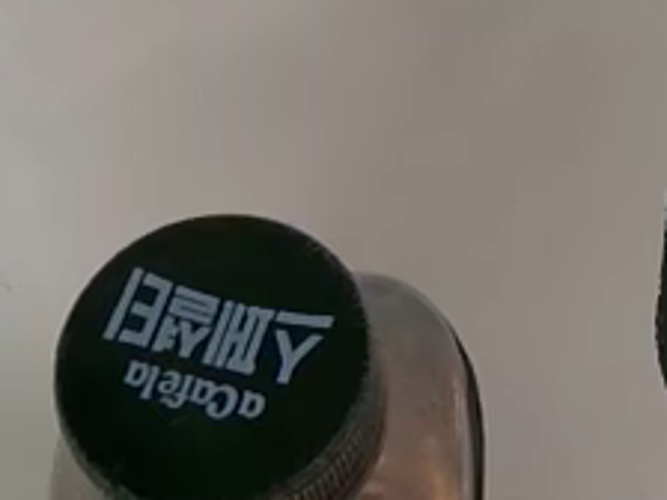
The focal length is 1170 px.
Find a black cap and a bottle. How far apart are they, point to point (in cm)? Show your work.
Black cap: pixel (218, 391), depth: about 13.6 cm
Bottle: pixel (266, 480), depth: about 13.2 cm
Difference across the image: about 1.1 cm
Depth difference = 13.6 - 13.2 = 0.4 cm
Distance = sqrt(difference across the image^2 + depth difference^2) = sqrt(1.1^2 + 0.4^2) = 1.2 cm
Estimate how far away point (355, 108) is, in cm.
35.7
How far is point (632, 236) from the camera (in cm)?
33.1
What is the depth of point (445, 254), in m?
0.330
